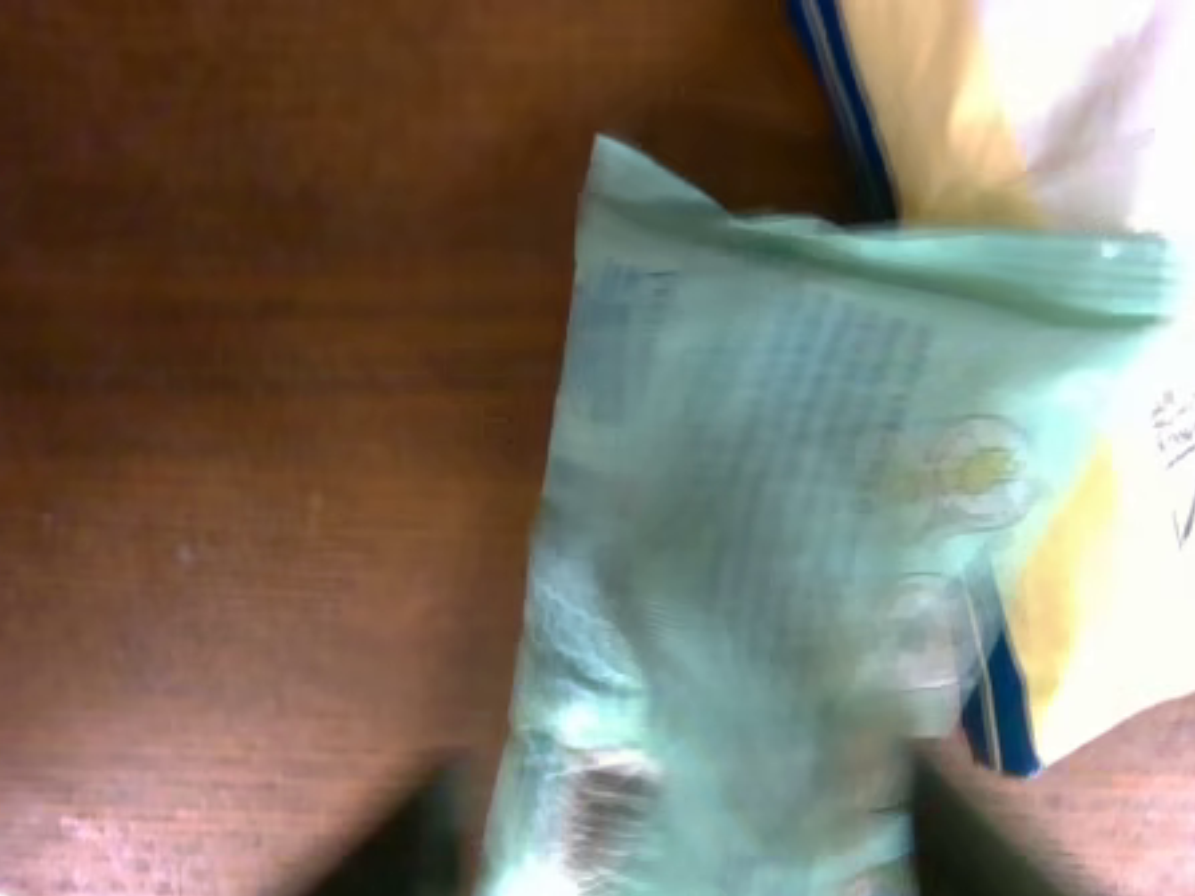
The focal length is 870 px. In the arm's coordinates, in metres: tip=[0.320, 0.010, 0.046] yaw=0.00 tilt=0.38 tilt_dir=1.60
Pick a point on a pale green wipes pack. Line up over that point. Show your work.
Pale green wipes pack: pixel (835, 386)
Spot straight below the gripper: (683, 715)
Error right in the picture ≈ 0.019 m
Error up in the picture ≈ 0.044 m
Picture right, in the arm's axes = (cos(yaw), sin(yaw)) = (cos(0.00), sin(0.00)) = (1.000, 0.000)
Picture up, in the arm's axes = (-sin(yaw), cos(yaw)) = (0.000, 1.000)
Move = error right × picture right + error up × picture up = 0.019 × (1.000, 0.000) + 0.044 × (0.000, 1.000) = (0.019, 0.044) m
Target = tip + move = (0.320, 0.010) + (0.019, 0.044) = (0.339, 0.054) m
Length of the move = √(0.019² + 0.044²) = 0.048 m
Already lined up (within 0.02 m)? 0.048 ≥ 0.02, so no
